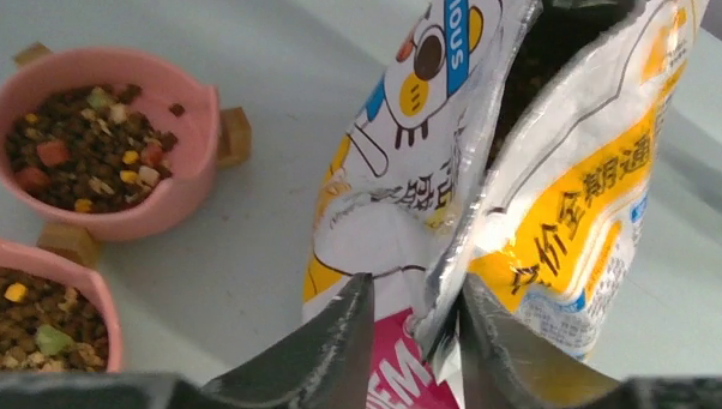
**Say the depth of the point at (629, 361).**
Along the camera's viewing axis, the point at (629, 361) is 406mm out.

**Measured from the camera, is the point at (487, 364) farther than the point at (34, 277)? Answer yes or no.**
No.

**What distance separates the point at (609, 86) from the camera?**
Along the camera's viewing axis, the point at (609, 86) is 136mm out.

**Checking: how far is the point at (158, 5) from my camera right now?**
The z-distance from the camera to the point at (158, 5) is 463mm.

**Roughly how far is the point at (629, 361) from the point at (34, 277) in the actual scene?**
The distance of the point at (629, 361) from the point at (34, 277) is about 429mm.

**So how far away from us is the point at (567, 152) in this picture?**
The z-distance from the camera to the point at (567, 152) is 141mm.

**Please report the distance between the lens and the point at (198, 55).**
The range from the camera to the point at (198, 55) is 448mm.

